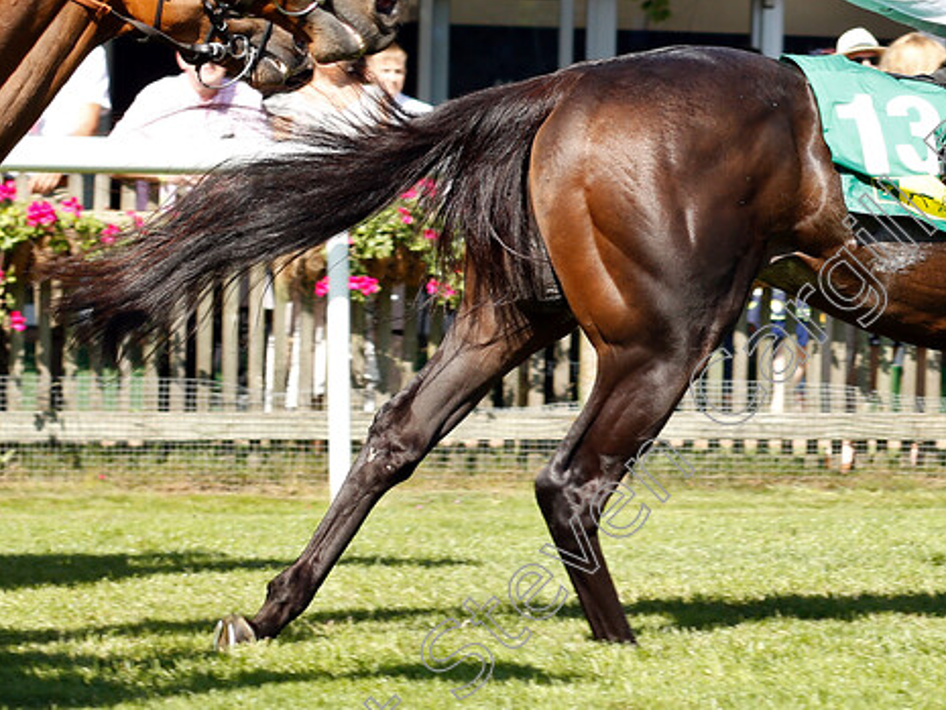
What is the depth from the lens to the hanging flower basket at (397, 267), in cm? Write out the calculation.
Opposite edges: (360, 263), (427, 265)
Physical size across the view: about 25.7 cm
Size in the image = sqrt((427 - 360)^2 + (265 - 263)^2) = 67 px
Focal length: about 3650 px
Depth = focal length * physical size / size in the image = 3650 * 25.7 / 67 = 1400.1 cm
